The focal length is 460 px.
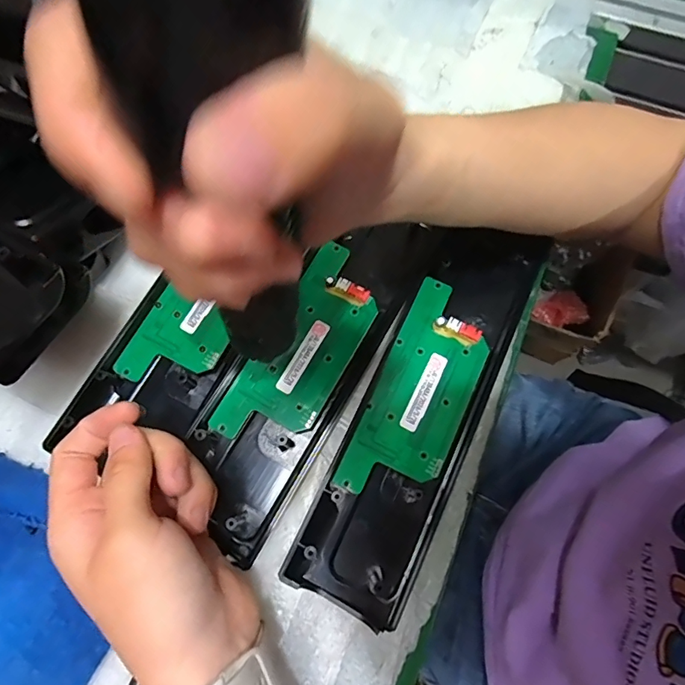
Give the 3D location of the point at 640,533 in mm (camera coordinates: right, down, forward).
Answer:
(169, 108, 258)

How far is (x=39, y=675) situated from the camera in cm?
23.6

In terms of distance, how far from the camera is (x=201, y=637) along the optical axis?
168mm

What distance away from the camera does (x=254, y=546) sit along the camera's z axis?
256 millimetres

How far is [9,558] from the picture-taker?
251 mm

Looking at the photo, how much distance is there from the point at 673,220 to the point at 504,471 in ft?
0.818

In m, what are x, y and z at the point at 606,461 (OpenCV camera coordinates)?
(0.215, 0.097, 0.371)

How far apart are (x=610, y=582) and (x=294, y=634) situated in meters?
0.184

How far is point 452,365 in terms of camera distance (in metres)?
0.276

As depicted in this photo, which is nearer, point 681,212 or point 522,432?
point 681,212

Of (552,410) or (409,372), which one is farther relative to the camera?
(552,410)

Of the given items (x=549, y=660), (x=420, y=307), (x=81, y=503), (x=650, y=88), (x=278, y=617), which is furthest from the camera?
(x=650, y=88)

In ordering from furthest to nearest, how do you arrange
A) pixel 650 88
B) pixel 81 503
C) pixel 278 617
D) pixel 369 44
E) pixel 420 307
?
pixel 650 88 > pixel 369 44 > pixel 420 307 > pixel 278 617 > pixel 81 503

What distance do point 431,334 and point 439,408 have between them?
0.045 m

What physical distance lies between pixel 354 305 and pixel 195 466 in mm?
131

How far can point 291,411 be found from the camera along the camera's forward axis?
268 millimetres

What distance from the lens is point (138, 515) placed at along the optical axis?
0.582ft

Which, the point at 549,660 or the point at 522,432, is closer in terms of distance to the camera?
the point at 549,660

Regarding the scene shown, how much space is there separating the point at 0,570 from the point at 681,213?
16.50 inches

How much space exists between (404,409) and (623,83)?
1.265 ft

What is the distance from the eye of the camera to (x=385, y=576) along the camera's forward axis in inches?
9.86

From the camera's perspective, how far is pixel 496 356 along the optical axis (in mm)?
284

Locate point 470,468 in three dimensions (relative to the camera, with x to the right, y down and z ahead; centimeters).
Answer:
(7.6, 7.5, 27.2)
